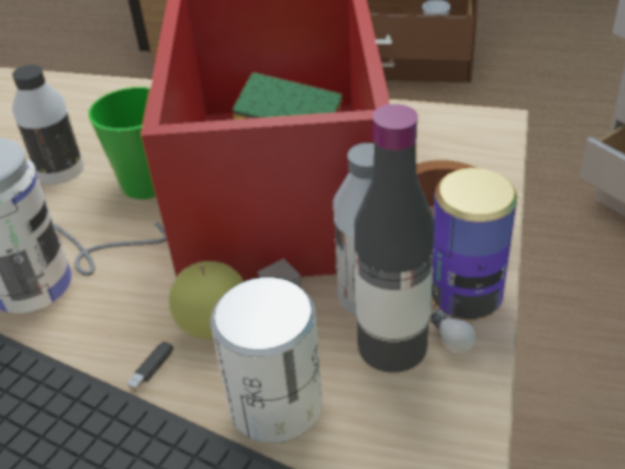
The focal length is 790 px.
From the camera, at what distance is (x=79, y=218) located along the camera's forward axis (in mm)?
826

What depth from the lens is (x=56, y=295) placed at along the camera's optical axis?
0.728 m

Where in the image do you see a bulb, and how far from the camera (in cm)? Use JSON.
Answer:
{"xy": [453, 332], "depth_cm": 64.6}

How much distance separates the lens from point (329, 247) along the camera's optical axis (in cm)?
71.7

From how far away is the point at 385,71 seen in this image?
7.956 ft

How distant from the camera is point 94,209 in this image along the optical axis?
2.741 feet

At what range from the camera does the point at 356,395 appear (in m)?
0.635

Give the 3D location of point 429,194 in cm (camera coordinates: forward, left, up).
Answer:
(79.6, -11.9, 4.1)

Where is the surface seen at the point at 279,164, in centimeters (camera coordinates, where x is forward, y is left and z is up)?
(65.3, 2.7, 5.8)

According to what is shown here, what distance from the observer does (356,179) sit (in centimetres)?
62.1

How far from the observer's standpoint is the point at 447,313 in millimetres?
688

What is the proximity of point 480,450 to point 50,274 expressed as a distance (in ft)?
1.311

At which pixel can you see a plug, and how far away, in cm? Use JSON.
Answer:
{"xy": [150, 365], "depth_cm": 66.0}

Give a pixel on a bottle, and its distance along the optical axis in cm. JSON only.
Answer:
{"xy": [394, 248], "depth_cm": 55.8}

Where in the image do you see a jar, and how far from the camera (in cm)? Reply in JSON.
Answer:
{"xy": [3, 224], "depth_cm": 65.6}
